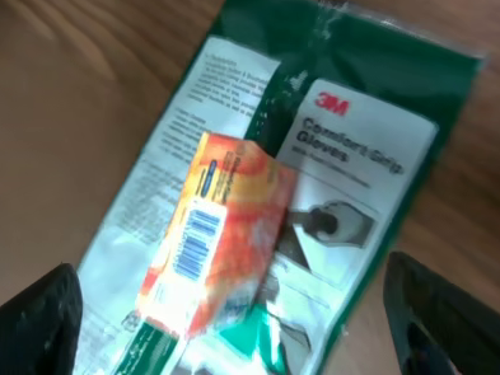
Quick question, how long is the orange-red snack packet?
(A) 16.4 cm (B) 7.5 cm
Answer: (B)
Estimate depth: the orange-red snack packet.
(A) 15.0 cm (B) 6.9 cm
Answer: (A)
